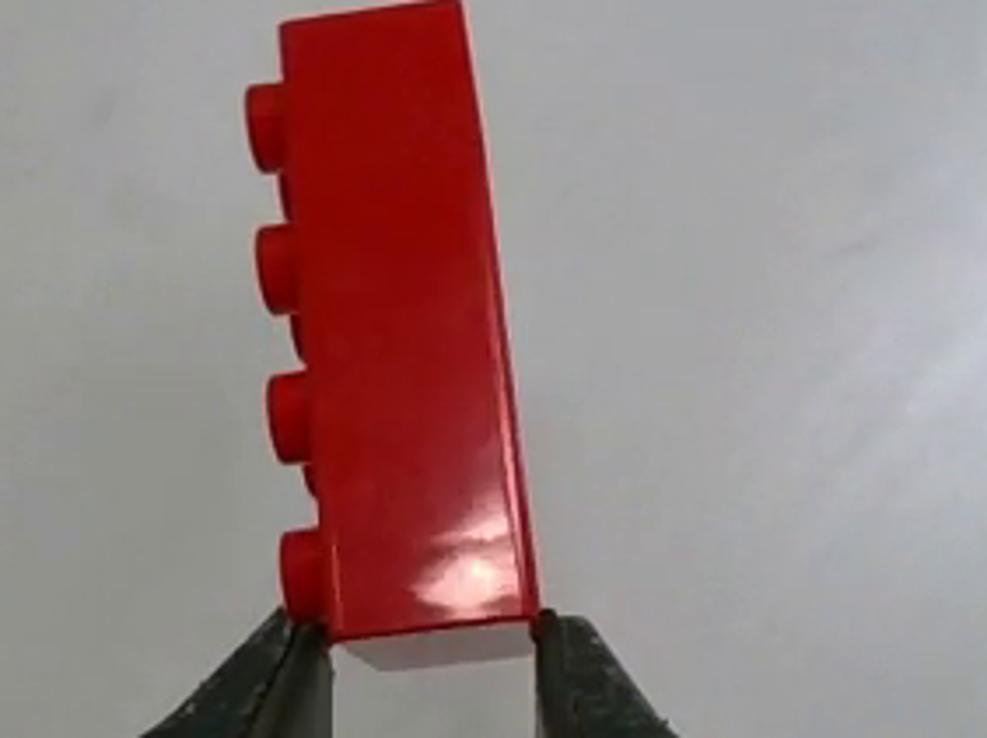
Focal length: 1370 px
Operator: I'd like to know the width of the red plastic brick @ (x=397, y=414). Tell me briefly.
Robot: 0.8 inches or so.
